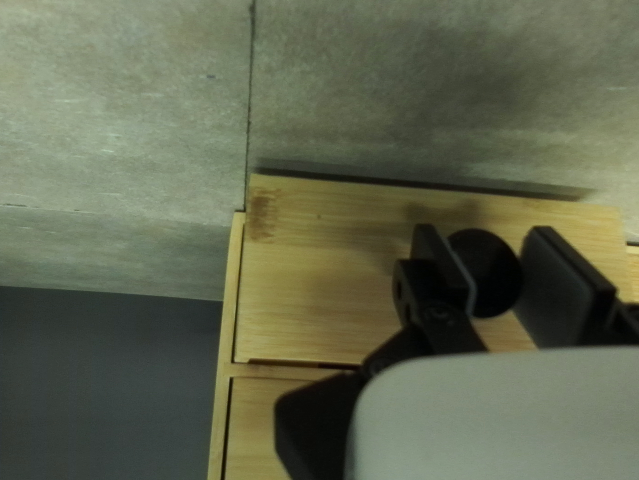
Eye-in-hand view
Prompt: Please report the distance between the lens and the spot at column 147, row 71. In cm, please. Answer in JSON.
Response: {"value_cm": 13.9}

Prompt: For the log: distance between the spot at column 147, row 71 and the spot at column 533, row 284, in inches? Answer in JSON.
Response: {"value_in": 5.3}

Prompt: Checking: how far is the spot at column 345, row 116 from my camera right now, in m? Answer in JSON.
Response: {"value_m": 0.162}

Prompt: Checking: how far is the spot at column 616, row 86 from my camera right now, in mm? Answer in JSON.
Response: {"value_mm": 143}

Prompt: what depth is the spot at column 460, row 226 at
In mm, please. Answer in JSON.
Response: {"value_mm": 193}

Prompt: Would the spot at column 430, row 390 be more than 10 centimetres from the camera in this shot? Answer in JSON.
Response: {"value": false}

